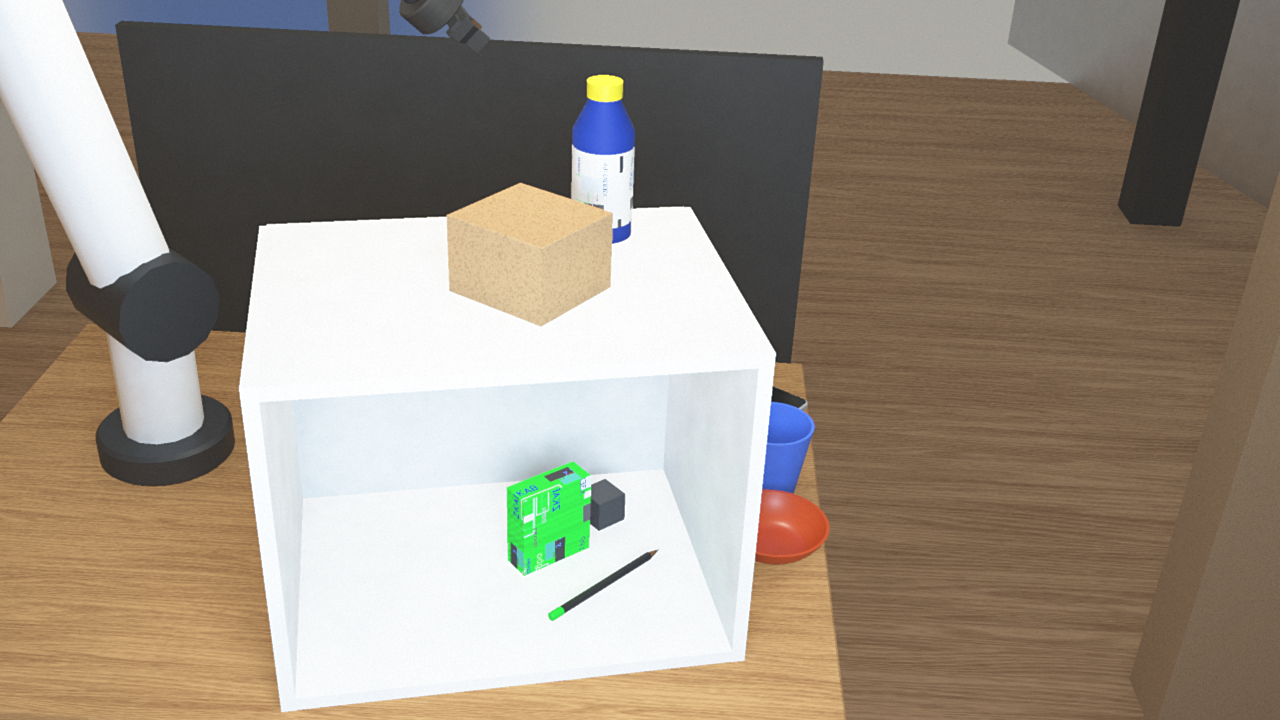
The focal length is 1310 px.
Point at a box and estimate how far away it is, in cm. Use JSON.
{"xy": [548, 517], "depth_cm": 118.5}
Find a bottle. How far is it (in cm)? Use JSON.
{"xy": [605, 154], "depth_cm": 109.8}
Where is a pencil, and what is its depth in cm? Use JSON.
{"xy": [600, 585], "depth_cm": 117.9}
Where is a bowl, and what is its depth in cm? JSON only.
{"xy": [788, 528], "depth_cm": 128.8}
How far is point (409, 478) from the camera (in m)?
1.30
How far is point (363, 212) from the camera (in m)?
1.77
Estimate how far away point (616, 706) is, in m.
1.08
